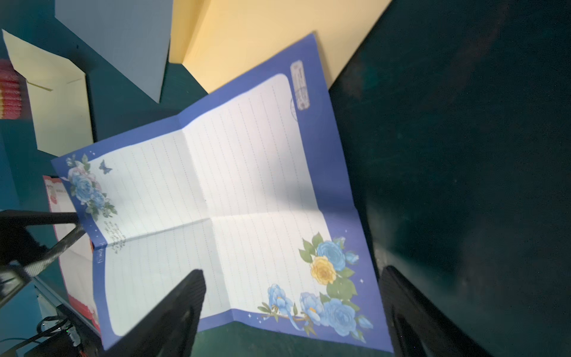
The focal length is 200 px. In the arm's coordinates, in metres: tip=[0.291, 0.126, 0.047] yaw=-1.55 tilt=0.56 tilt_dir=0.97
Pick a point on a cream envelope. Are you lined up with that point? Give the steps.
Cream envelope: pixel (54, 77)
Where the gripper would land: (314, 242)
Gap right in the image: about -0.376 m
Gap up in the image: about 0.135 m
Image right, in the arm's axes = (cos(yaw), sin(yaw)) = (cos(-1.55), sin(-1.55)) = (0.021, -1.000)
Image up, in the arm's axes = (-sin(yaw), cos(yaw)) = (1.000, 0.021)
Move = gap right * image right + gap up * image up = -0.376 * (0.021, -1.000) + 0.135 * (1.000, 0.021) = (0.127, 0.379) m
New position = tip + move = (0.291, 0.126) + (0.127, 0.379) = (0.418, 0.505) m
Distance to move = sqrt(0.127^2 + 0.379^2) = 0.400 m
Lined up (within 0.02 m)? 0.400 >= 0.02, so no
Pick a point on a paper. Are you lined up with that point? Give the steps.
Paper: pixel (219, 190)
Where the gripper would land: (314, 242)
Gap right in the image: about -0.082 m
Gap up in the image: about 0.024 m
Image right, in the arm's axes = (cos(yaw), sin(yaw)) = (cos(-1.55), sin(-1.55)) = (0.021, -1.000)
Image up, in the arm's axes = (-sin(yaw), cos(yaw)) = (1.000, 0.021)
Move = gap right * image right + gap up * image up = -0.082 * (0.021, -1.000) + 0.024 * (1.000, 0.021) = (0.022, 0.083) m
New position = tip + move = (0.291, 0.126) + (0.022, 0.083) = (0.313, 0.209) m
Distance to move = sqrt(0.022^2 + 0.083^2) = 0.086 m
Lined up (within 0.02 m)? 0.086 >= 0.02, so no
